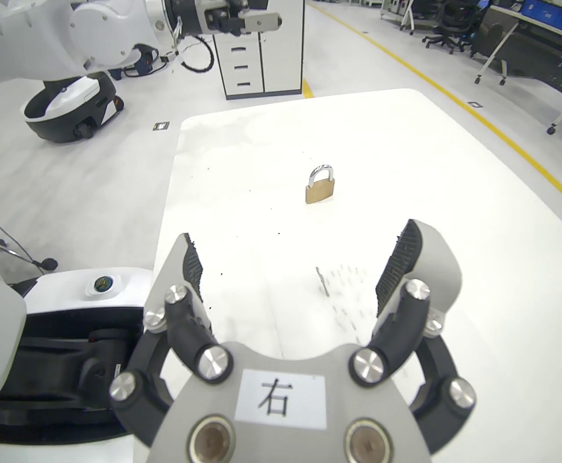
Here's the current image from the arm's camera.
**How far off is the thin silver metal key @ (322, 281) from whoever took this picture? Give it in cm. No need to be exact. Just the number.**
24

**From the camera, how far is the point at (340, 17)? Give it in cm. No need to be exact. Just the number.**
388

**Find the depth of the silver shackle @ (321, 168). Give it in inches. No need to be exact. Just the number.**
11

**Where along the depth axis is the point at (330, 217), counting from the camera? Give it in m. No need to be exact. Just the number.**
0.30

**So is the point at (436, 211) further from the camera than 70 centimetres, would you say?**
no

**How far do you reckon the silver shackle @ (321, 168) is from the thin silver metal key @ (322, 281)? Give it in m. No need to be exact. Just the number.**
0.14

